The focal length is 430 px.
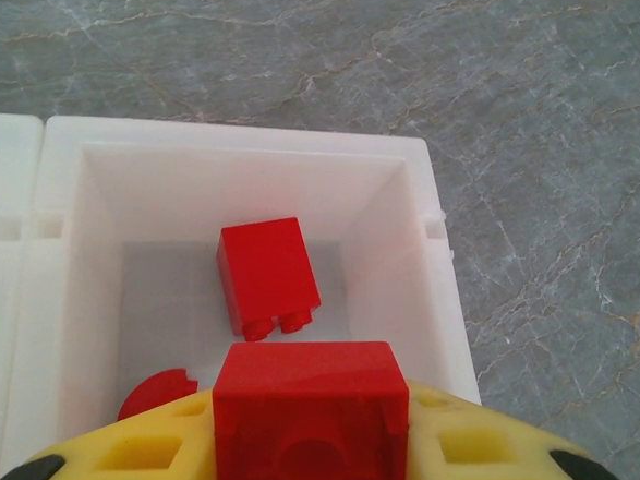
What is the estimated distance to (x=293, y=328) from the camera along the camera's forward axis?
16.8 cm

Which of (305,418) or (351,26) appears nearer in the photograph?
(305,418)

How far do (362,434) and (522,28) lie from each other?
0.342 meters

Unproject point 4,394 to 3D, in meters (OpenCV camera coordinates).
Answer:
(-0.070, 0.034, 0.092)

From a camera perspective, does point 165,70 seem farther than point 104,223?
Yes

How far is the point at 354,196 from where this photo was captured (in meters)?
0.163

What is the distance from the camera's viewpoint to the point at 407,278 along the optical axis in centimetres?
14.3

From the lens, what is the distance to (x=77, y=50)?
0.721ft

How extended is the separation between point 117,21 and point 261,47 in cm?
7.9

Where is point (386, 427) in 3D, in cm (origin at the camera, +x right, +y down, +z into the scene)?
(1.1, 3.1, 7.0)

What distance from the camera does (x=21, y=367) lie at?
95 mm

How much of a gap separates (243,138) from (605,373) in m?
0.224

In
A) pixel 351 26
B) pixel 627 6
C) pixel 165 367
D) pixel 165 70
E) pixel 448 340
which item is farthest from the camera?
pixel 627 6

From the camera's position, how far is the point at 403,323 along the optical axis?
0.476 feet

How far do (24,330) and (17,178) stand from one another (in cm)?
4.0

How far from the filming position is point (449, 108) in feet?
0.886

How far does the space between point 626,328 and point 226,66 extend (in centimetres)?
26.9

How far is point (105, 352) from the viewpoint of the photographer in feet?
0.468

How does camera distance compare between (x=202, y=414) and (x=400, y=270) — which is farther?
(x=400, y=270)

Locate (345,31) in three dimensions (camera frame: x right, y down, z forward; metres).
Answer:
(0.016, -0.132, 0.272)

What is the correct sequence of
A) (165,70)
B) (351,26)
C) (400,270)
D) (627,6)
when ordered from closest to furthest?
(400,270) < (165,70) < (351,26) < (627,6)

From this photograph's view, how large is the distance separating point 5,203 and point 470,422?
0.118m

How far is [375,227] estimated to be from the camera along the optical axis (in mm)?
165
